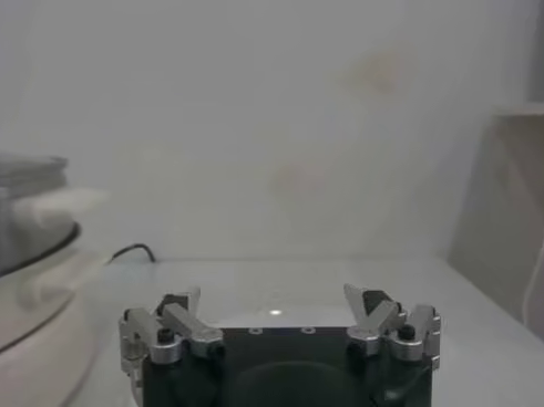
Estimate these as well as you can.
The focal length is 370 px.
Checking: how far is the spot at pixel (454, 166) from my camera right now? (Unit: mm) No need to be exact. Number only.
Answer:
617
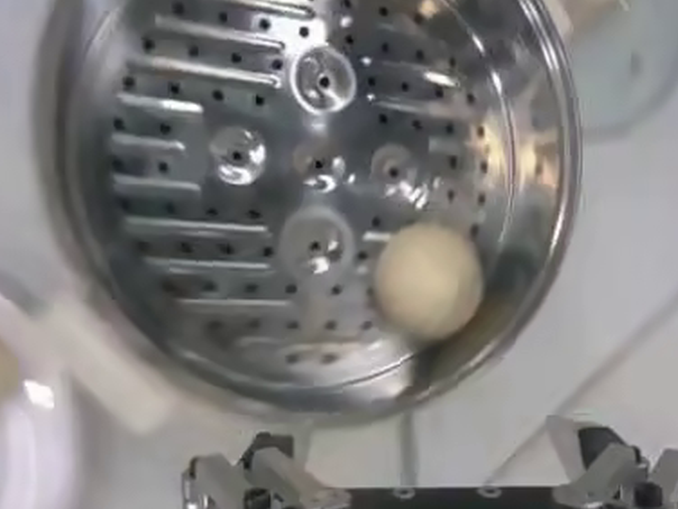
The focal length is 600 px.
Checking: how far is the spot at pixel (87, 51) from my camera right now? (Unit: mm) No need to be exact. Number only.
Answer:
337
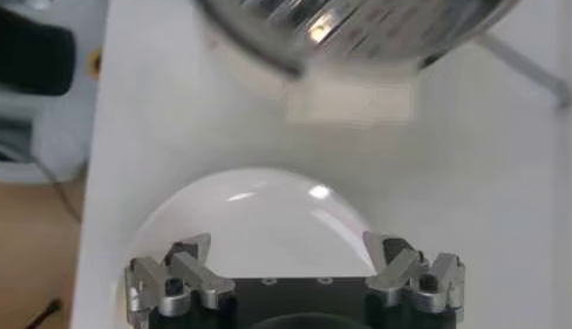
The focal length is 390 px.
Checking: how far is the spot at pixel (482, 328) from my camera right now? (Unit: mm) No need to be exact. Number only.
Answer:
476
